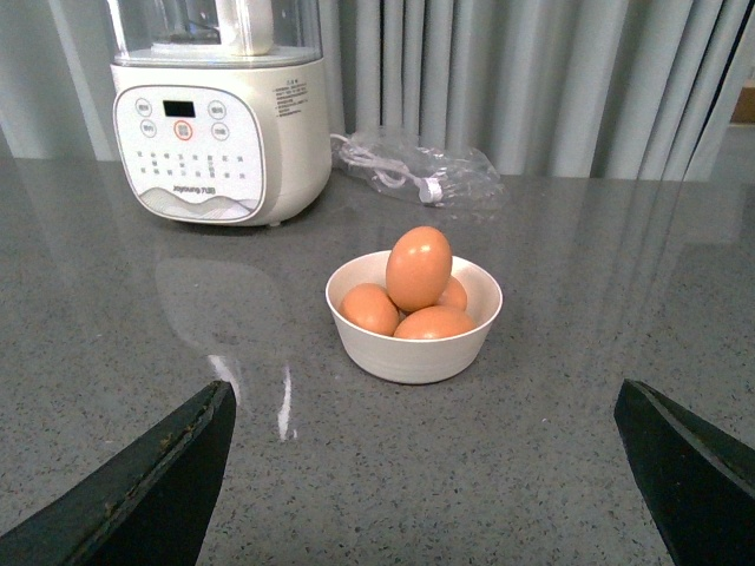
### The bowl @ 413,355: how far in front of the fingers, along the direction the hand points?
Around 5.8 in forward.

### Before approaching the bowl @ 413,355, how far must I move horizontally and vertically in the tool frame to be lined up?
Shift 0.5 in right and 4.1 in down.

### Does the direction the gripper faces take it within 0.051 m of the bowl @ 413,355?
nope

